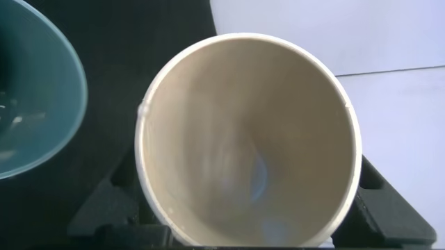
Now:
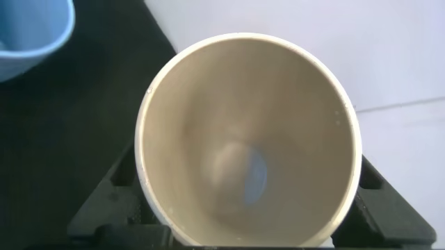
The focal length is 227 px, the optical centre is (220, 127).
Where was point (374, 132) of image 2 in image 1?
[368, 96]
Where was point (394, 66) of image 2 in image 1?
[400, 29]
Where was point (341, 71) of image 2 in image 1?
[353, 28]
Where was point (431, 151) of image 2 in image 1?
[414, 121]
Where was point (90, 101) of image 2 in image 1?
out of view
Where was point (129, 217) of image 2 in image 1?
on the gripper
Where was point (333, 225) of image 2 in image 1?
on the gripper
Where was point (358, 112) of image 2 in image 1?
[359, 73]
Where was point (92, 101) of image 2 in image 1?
out of view
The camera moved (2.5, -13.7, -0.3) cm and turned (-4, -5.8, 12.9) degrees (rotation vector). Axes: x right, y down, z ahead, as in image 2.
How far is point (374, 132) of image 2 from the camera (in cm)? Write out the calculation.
In image 1: (368, 96)
Lens distortion: small
With the camera's turn undone = (368, 96) rotated by (4, 5.8, -12.9) degrees = (392, 39)
Shift in y = 39 - 132 = -93 px
Pixels from centre = 39 - 127 = -88 px
Depth = (focal length * move down - pixels from centre * move ahead) / shift = (227 * (-13.7) - (-88) * (-0.3)) / (-93) = (-3109.9 - 26.4) / (-93) = -3136.3 / (-93) = 33.7 cm
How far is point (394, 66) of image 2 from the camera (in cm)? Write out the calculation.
In image 1: (400, 29)
Lens distortion: small
With the camera's turn undone = (400, 29) rotated by (4, 5.8, -12.9) degrees = (417, -46)
Shift in y = -46 - 66 = -112 px
Pixels from centre = -46 - 127 = -173 px
Depth = (focal length * move down - pixels from centre * move ahead) / shift = (227 * (-13.7) - (-173) * (-0.3)) / (-112) = (-3109.9 - 51.9) / (-112) = -3161.8 / (-112) = 28.2 cm
